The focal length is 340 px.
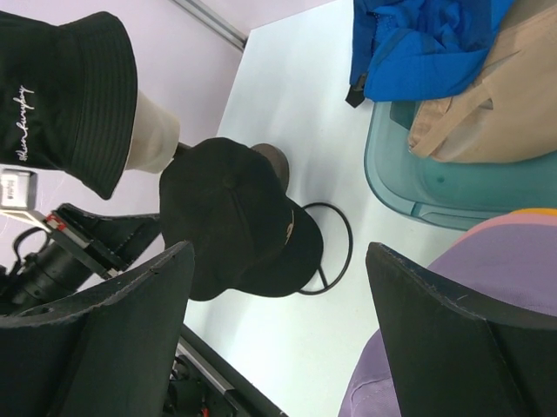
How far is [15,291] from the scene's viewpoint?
1.141 feet

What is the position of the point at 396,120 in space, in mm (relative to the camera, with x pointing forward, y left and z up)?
(417, -140, 111)

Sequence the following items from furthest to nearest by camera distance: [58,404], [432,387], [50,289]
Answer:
[50,289], [432,387], [58,404]

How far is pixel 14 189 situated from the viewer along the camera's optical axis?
347 millimetres

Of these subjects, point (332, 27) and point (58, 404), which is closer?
point (58, 404)

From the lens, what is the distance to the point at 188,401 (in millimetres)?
573

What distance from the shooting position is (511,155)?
1.051 ft

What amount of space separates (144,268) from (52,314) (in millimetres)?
38

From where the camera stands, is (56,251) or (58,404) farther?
(56,251)

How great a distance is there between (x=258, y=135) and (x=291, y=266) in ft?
1.146

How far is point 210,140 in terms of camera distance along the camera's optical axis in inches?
15.49

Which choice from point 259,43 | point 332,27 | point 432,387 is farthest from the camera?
point 259,43

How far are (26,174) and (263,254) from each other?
264mm

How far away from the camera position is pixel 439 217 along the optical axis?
1.073 ft

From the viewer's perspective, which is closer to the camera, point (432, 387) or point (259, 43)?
point (432, 387)

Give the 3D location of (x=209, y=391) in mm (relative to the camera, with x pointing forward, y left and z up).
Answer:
(601, 130, -322)

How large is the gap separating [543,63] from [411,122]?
15.2cm

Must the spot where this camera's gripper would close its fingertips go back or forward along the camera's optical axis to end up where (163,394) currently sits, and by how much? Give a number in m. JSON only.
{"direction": "back", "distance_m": 0.037}

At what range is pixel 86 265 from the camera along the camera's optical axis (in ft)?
1.191

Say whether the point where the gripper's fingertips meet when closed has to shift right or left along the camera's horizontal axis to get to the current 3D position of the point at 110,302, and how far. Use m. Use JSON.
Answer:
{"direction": "left", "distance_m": 0.041}

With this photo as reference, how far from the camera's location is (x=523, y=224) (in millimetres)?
228

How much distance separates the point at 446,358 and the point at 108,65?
16.23 inches

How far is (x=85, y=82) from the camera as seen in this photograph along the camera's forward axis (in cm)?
35.4

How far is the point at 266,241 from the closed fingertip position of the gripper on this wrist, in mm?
224

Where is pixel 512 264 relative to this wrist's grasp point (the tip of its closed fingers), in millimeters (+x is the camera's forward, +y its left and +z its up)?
(46, -134, -14)

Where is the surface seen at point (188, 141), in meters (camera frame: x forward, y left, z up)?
(0.838, 0.232, 0.171)

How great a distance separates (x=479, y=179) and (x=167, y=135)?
15.56 inches
